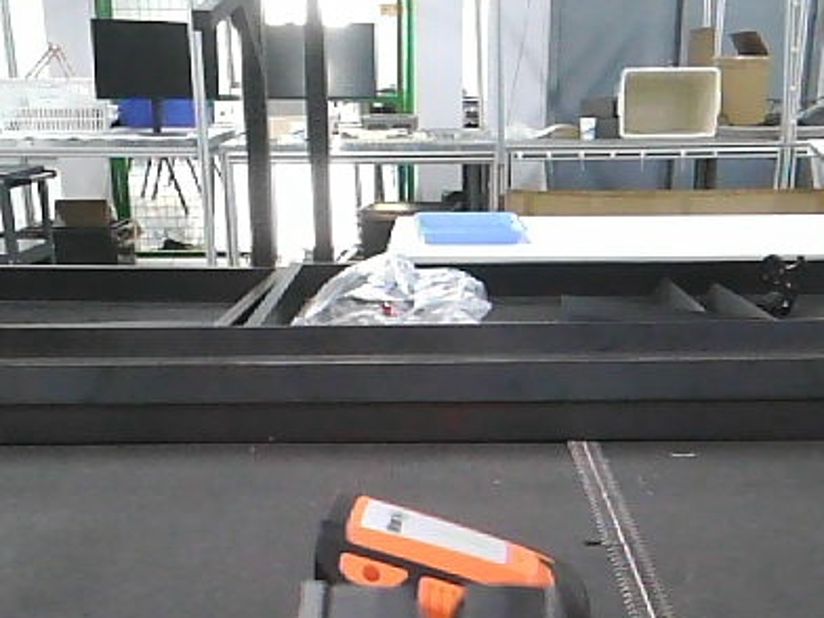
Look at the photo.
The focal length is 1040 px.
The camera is 34.9 centimeters above the table.
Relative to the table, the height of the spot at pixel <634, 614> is 0.0 centimeters.
